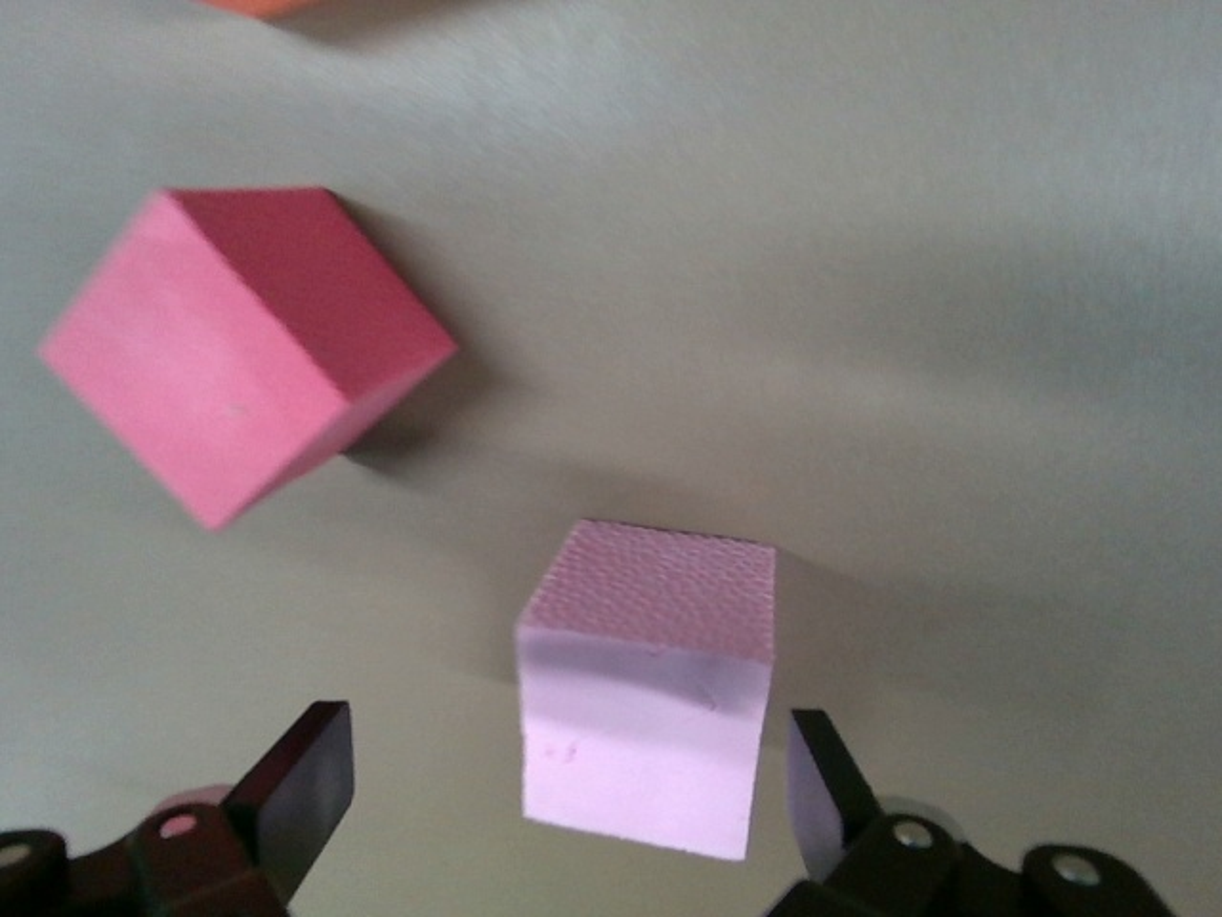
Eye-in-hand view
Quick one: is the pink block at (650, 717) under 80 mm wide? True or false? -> true
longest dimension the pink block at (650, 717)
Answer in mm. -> It comes to about 84 mm.
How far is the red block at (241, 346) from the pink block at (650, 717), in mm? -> Straight line: 128 mm.
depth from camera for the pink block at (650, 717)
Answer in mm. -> Maybe 178 mm.
